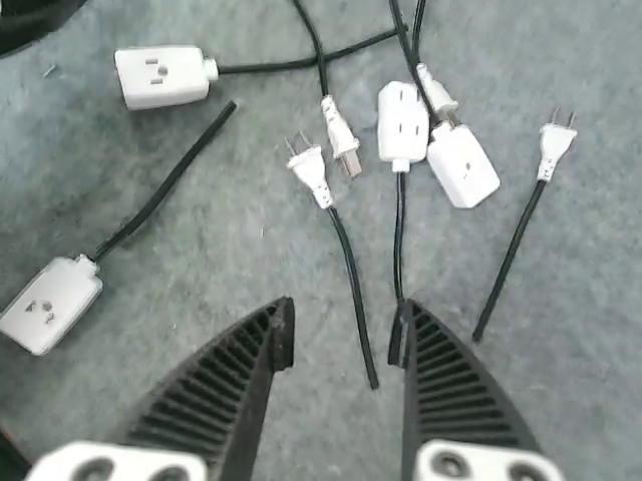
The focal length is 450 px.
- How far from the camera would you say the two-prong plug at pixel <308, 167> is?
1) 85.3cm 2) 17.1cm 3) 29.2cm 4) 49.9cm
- 3
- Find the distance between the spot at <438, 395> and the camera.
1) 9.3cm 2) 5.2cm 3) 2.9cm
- 1
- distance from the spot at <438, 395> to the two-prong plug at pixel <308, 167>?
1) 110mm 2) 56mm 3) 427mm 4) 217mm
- 4
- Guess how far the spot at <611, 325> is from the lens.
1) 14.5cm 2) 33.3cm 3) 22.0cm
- 2
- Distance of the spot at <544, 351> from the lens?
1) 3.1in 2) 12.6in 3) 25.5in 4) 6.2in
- 2
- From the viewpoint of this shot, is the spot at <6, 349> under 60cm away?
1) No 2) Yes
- 2
